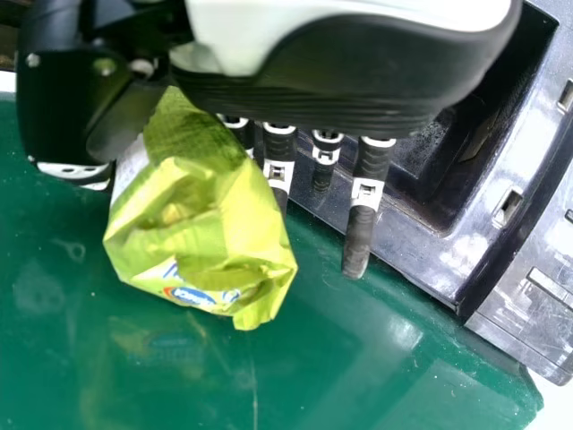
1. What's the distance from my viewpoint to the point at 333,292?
16.6cm.
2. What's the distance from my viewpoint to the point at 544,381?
17.1cm.
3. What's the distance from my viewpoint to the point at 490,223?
19.7cm.
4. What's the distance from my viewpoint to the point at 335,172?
23.3cm.
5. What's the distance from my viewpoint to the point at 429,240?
21.2cm.
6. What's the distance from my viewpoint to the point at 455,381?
13.4cm.
